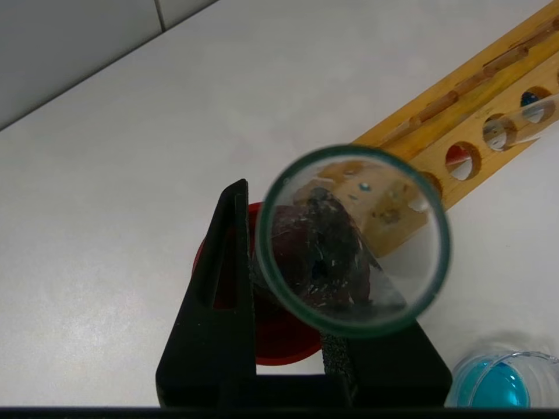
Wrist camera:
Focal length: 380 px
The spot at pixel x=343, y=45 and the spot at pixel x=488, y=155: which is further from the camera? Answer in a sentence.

Of the spot at pixel x=343, y=45 and the spot at pixel x=488, y=155, the one sitting further away is the spot at pixel x=343, y=45.

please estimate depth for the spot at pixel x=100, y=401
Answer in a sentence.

The range from the camera to the spot at pixel x=100, y=401 is 24.9 cm.

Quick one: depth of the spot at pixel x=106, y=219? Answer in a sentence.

Looking through the camera, the spot at pixel x=106, y=219 is about 26.4 cm away.

